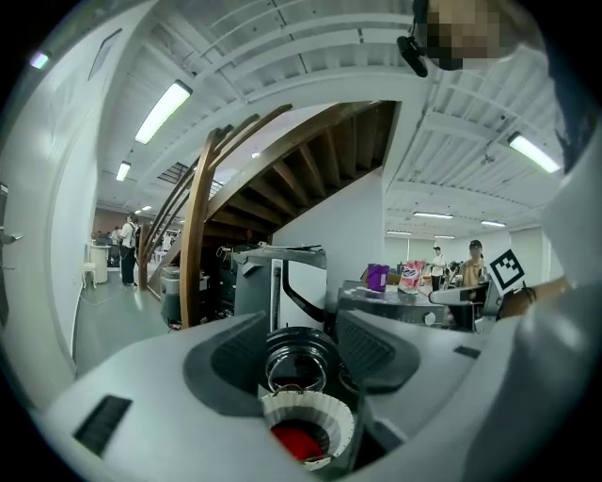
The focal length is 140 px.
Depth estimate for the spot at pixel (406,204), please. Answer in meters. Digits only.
3.255
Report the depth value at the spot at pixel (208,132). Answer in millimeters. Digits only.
1281
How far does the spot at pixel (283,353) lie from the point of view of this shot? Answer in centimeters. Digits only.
55.2
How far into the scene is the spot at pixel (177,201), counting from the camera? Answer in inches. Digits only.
57.7
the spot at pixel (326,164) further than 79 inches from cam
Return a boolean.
False
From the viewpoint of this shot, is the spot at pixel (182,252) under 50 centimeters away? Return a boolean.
False
